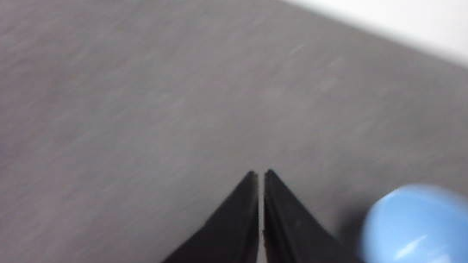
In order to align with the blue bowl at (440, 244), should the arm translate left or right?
Right
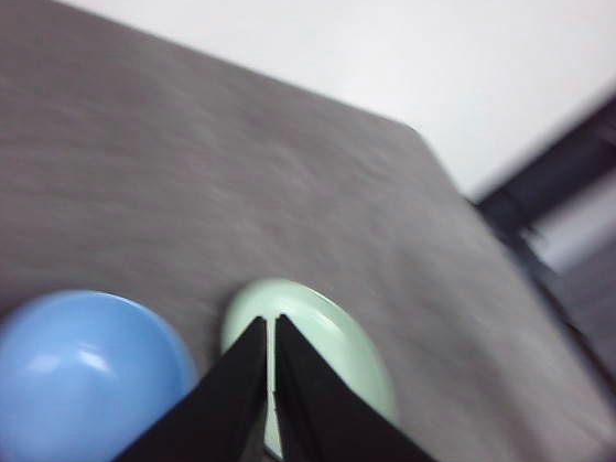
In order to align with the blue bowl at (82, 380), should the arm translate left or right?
Left
